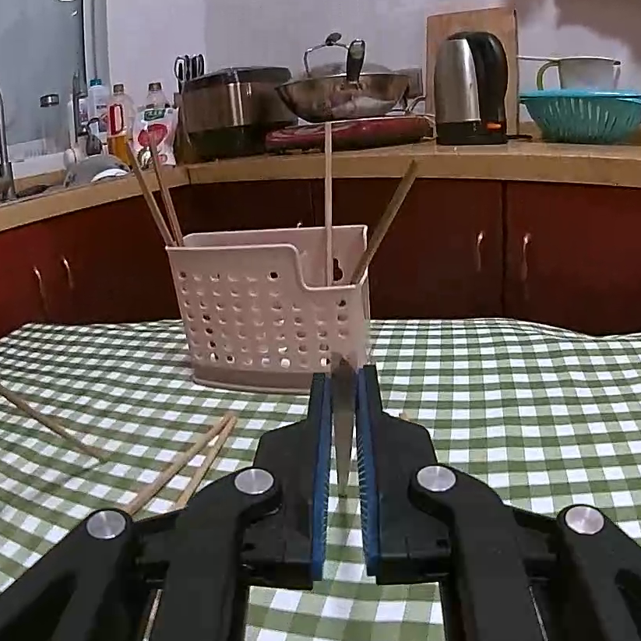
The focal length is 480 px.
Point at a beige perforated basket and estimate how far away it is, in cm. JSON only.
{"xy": [266, 321], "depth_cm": 42.7}
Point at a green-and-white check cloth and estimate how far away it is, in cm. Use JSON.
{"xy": [495, 388], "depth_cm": 41.6}
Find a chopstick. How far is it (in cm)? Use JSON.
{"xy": [396, 202], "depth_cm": 35.3}
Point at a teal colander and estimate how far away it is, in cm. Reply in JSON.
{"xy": [569, 117], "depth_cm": 83.6}
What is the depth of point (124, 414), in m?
0.41
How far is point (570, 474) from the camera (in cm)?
29.0
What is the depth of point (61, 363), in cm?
53.3
